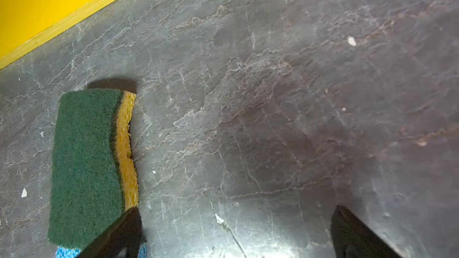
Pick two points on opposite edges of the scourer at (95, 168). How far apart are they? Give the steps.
Real size ≈ 6.6 cm
Edges: (52, 166), (136, 171)
Size in pixels = sqrt((136 - 52)^2 + (171 - 166)^2) = 84 px
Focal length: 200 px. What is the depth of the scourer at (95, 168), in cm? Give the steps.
Distance from the camera = focal length * real size / size in pixels = 200 * 6.6 / 84 = 15.7 cm
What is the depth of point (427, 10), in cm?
11.6
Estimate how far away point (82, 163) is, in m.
0.154
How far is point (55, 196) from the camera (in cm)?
15.9
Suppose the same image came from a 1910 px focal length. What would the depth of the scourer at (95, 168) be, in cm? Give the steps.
Distance from the camera = focal length * real size / size in pixels = 1910 * 6.6 / 84 = 150.1 cm
